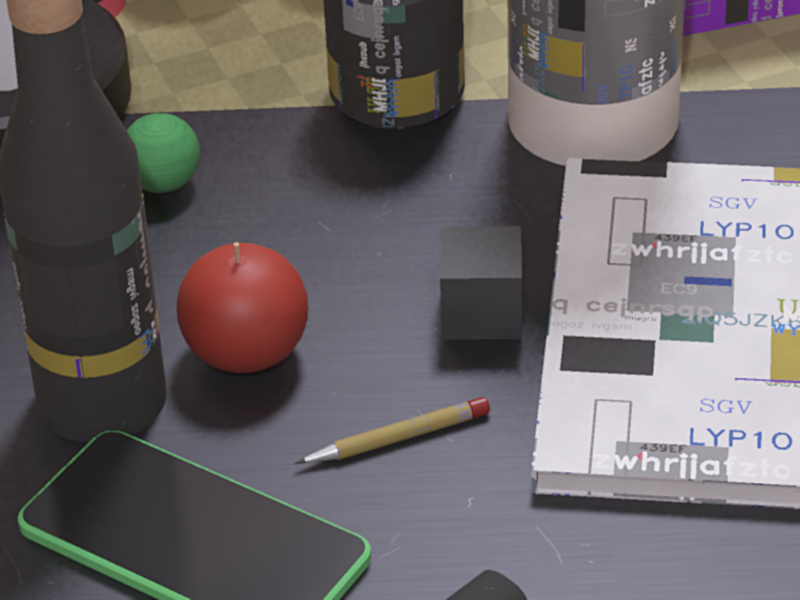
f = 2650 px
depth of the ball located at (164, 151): 1.31 meters
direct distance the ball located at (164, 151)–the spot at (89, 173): 0.20 meters
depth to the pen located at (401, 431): 1.19 meters
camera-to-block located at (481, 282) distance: 1.22 meters
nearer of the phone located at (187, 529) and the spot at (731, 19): the phone located at (187, 529)
